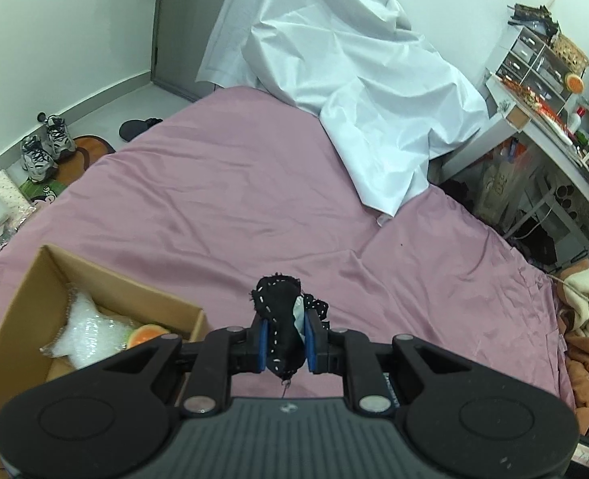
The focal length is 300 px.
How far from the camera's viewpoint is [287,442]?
0.158 ft

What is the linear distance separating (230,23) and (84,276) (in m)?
0.65

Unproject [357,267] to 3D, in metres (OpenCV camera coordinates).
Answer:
(0.075, 0.033, 0.349)

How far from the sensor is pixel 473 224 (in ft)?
1.54

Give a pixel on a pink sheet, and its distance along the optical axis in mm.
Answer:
[219, 201], 366 mm

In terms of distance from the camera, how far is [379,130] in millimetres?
564

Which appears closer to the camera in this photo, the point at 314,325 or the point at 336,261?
the point at 314,325

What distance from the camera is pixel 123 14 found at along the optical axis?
0.87 metres

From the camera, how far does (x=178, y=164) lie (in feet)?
1.26

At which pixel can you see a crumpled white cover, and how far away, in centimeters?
(364, 110), 55.5 centimeters

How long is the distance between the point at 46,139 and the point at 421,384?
1.28 metres

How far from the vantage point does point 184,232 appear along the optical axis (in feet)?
1.06

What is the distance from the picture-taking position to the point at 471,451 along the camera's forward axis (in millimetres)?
39

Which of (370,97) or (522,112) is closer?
(522,112)

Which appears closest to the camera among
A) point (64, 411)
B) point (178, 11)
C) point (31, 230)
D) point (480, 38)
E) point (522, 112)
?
point (64, 411)

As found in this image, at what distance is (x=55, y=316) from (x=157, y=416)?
245mm

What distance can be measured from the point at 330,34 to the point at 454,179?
0.65m

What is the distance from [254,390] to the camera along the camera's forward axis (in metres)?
0.25

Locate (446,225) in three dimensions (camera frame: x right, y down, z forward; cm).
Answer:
(24.9, -2.4, 44.7)
